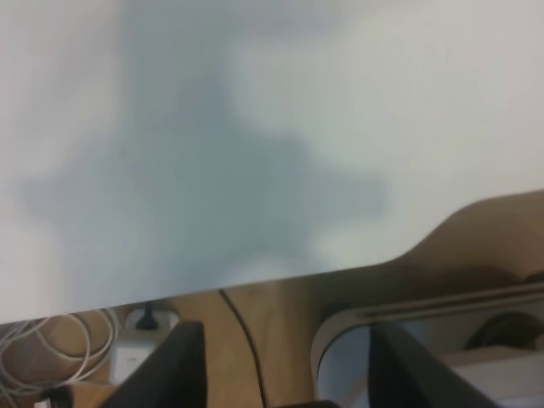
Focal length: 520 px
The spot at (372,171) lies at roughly 10 inches from the camera.
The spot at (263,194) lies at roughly 10 inches from the camera.
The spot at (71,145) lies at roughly 10 inches from the camera.
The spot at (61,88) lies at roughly 10 inches from the camera.
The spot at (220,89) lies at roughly 10 inches from the camera.
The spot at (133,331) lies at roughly 23 inches from the camera.
